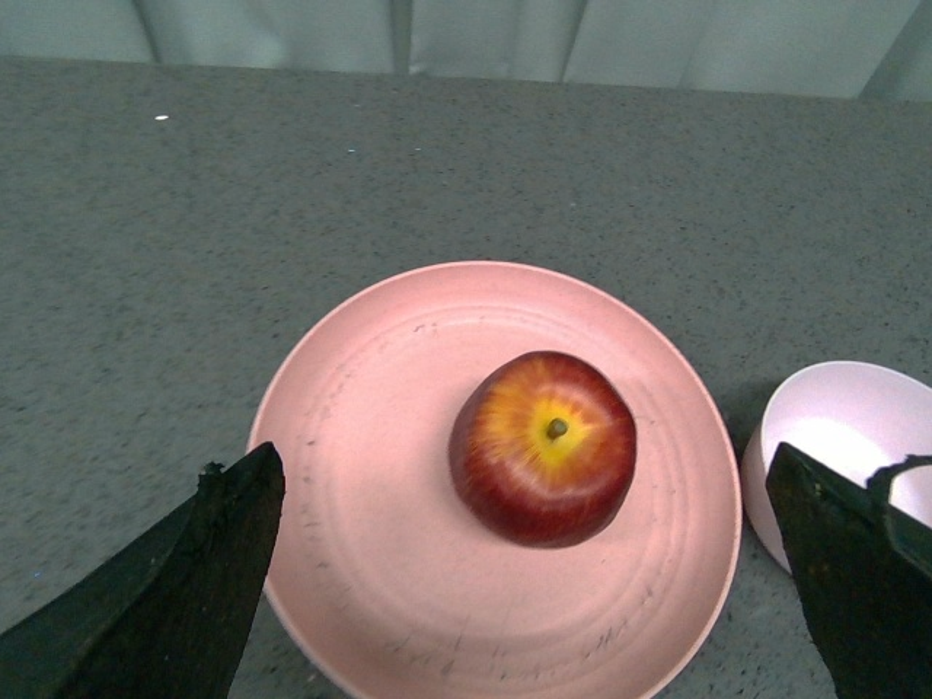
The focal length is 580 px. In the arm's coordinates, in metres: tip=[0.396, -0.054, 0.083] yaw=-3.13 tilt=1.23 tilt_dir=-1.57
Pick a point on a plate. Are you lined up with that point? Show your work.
Plate: at (402, 597)
Spot straight below the gripper: (464, 684)
Gap right in the image ≈ -0.027 m
Gap up in the image ≈ 0.032 m
Image right, in the arm's axes = (cos(yaw), sin(yaw)) = (cos(-3.13), sin(-3.13)) = (-1.000, -0.012)
Image up, in the arm's axes = (-sin(yaw), cos(yaw)) = (0.012, -1.000)
Move = gap right · image right + gap up · image up = -0.027 · (-1.000, -0.012) + 0.032 · (0.012, -1.000) = (0.027, -0.032) m
Goal = tip + move = (0.396, -0.054) + (0.027, -0.032) = (0.423, -0.086) m
Distance to move = √(0.027² + (-0.032)²) = 0.042 m
Lined up (within 0.02 m)? 0.042 ≥ 0.02, so no
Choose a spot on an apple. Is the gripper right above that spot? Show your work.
Apple: at (545, 436)
Spot straight below the gripper: (464, 684)
Gap right in the image ≈ 0.026 m
Gap up in the image ≈ 0.070 m
Image right, in the arm's axes = (cos(yaw), sin(yaw)) = (cos(-3.13), sin(-3.13)) = (-1.000, -0.012)
Image up, in the arm's axes = (-sin(yaw), cos(yaw)) = (0.012, -1.000)
Move = gap right · image right + gap up · image up = 0.026 · (-1.000, -0.012) + 0.070 · (0.012, -1.000) = (-0.025, -0.070) m
Goal = tip + move = (0.396, -0.054) + (-0.025, -0.070) = (0.371, -0.124) m
Distance to move = √((-0.025)² + (-0.070)²) = 0.074 m
Lined up (within 0.02 m)? 0.074 ≥ 0.02, so no
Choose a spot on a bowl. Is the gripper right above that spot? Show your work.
Bowl: at (859, 415)
Spot straight below the gripper: (464, 684)
Gap right in the image ≈ 0.207 m
Gap up in the image ≈ 0.124 m
Image right, in the arm's axes = (cos(yaw), sin(yaw)) = (cos(-3.13), sin(-3.13)) = (-1.000, -0.012)
Image up, in the arm's axes = (-sin(yaw), cos(yaw)) = (0.012, -1.000)
Move = gap right · image right + gap up · image up = 0.207 · (-1.000, -0.012) + 0.124 · (0.012, -1.000) = (-0.206, -0.126) m
Goal = tip + move = (0.396, -0.054) + (-0.206, -0.126) = (0.190, -0.180) m
Distance to move = √((-0.206)² + (-0.126)²) = 0.241 m
Lined up (within 0.02 m)? 0.241 ≥ 0.02, so no
